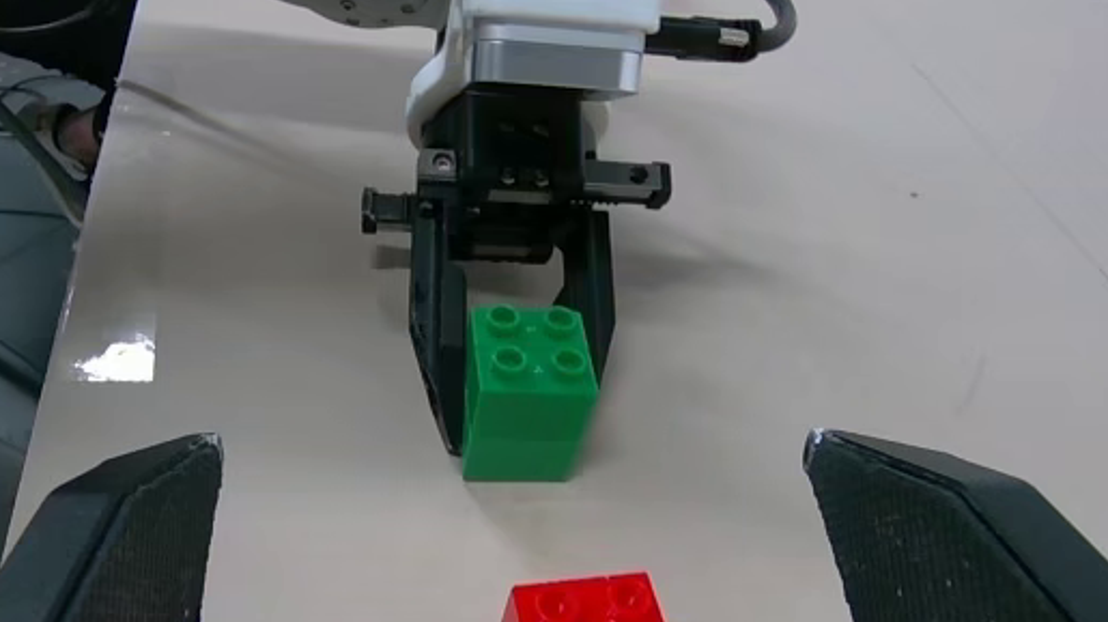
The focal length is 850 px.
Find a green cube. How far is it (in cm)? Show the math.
Pixel: (528, 384)
Opposite edges: (527, 481), (535, 312)
Apparent size = √((535 − 527)² + (481 − 312)²) = 169 px
Real size ≈ 4.7 cm
Depth = focal length × real size / apparent size = 850 × 4.7 / 169 = 23.6 cm
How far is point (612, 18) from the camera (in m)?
0.198
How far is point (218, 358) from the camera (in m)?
0.258
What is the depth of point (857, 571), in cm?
9.1
